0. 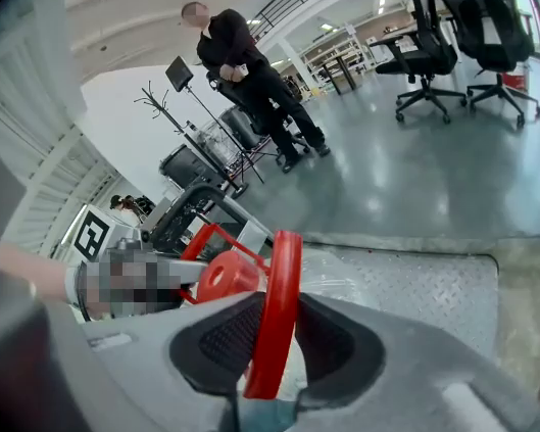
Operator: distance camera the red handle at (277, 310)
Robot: about 0.09 m
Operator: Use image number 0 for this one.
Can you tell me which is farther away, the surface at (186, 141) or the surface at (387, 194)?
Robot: the surface at (186, 141)
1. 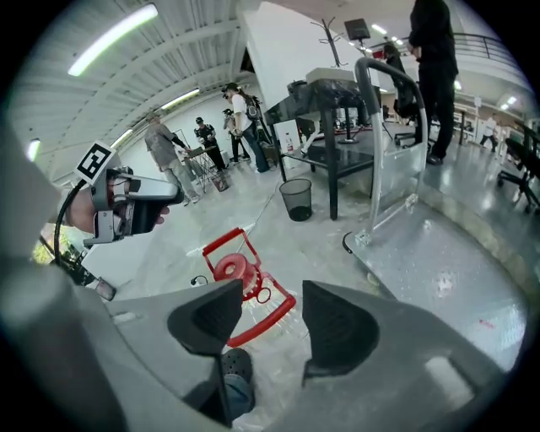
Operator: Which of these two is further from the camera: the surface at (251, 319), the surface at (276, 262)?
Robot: the surface at (276, 262)
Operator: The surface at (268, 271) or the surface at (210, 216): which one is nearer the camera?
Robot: the surface at (268, 271)
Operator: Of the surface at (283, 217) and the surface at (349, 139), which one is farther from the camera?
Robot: the surface at (349, 139)
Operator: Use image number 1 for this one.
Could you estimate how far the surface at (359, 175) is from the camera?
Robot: about 0.95 m
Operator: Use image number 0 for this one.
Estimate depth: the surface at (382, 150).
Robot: about 0.82 m
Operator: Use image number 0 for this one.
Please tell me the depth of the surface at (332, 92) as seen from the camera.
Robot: about 3.08 m
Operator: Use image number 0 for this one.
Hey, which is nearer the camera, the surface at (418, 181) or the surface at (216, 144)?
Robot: the surface at (418, 181)
